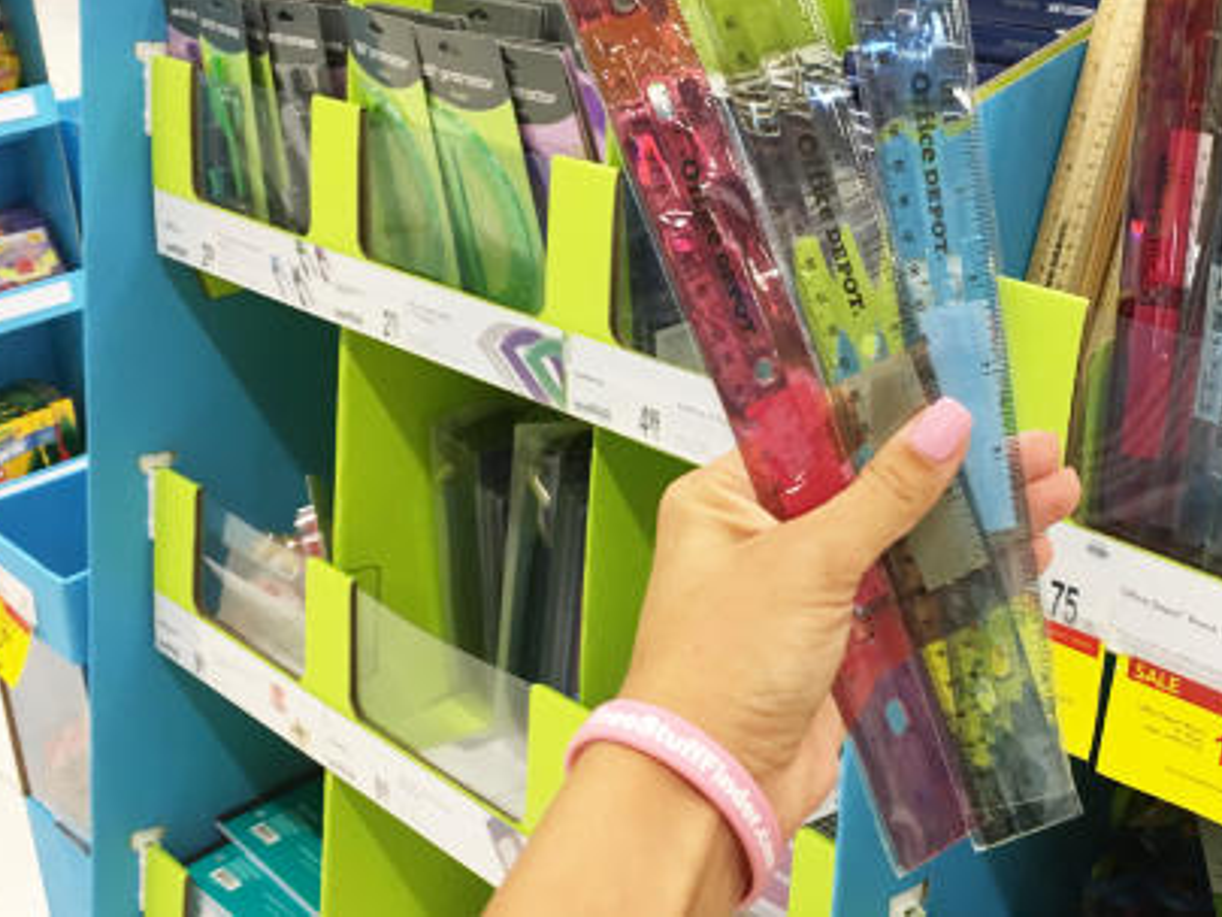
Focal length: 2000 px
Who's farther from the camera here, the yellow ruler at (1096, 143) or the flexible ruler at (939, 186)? The yellow ruler.
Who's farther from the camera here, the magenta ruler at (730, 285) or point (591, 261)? Point (591, 261).
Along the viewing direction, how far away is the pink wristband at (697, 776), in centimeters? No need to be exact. About 62 cm.
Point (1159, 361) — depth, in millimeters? About 693 mm.
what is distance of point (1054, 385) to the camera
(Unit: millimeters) About 697 mm.
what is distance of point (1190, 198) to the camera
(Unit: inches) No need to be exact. About 27 in.
